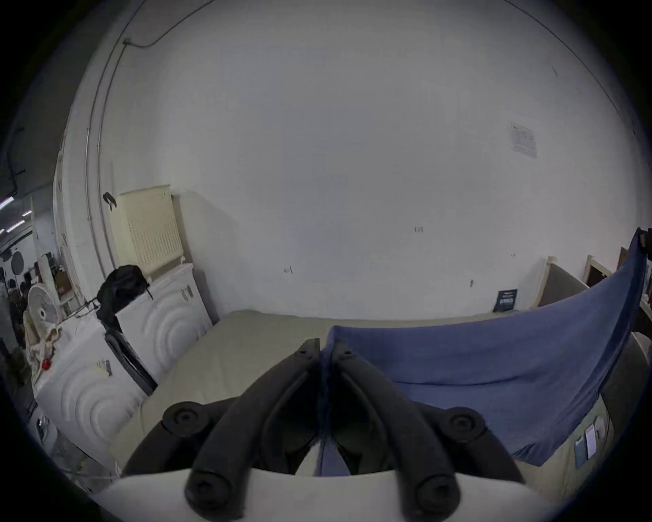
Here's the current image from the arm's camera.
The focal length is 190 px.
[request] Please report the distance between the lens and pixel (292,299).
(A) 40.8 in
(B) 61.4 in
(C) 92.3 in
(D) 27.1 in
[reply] A
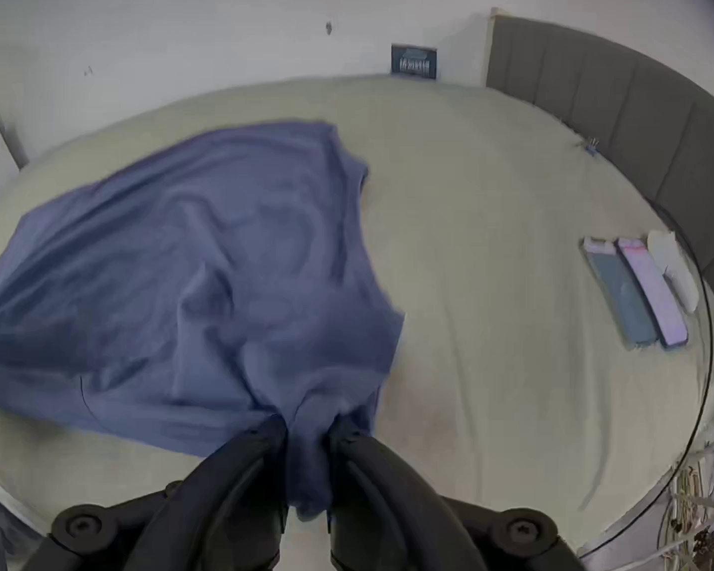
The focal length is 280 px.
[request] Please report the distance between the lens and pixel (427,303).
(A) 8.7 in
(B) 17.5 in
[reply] A
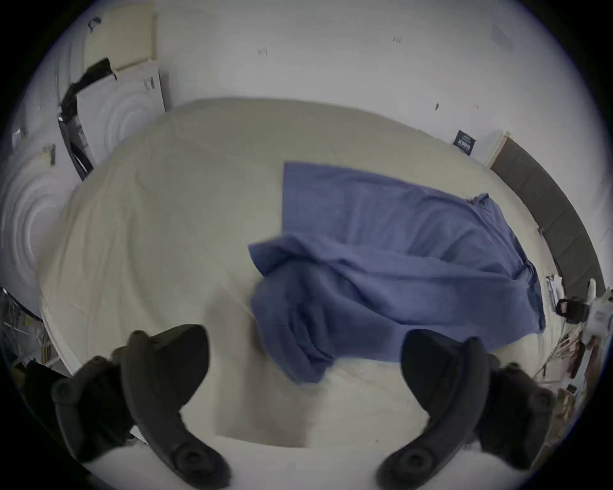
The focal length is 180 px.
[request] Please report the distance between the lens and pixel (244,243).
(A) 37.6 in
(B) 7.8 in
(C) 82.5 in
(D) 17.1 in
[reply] B
